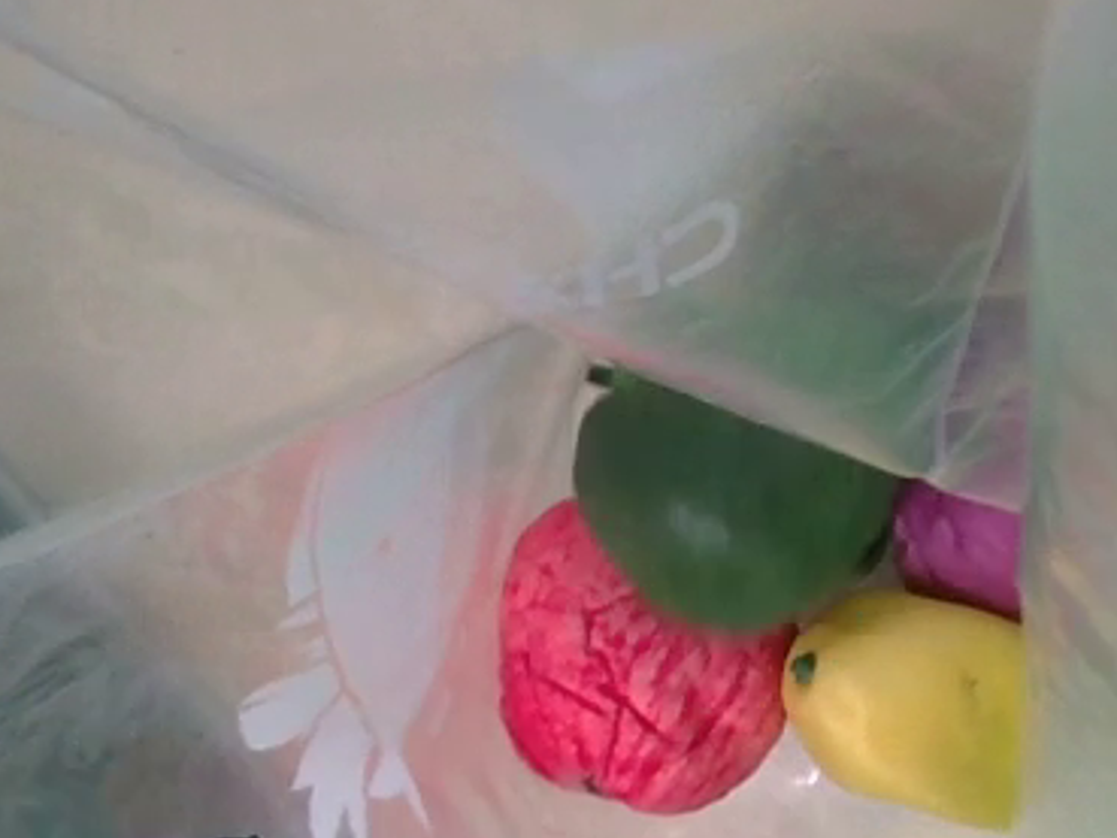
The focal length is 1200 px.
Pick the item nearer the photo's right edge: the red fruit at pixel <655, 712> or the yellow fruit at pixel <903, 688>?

the yellow fruit

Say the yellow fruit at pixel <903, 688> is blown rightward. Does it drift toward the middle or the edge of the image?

the edge

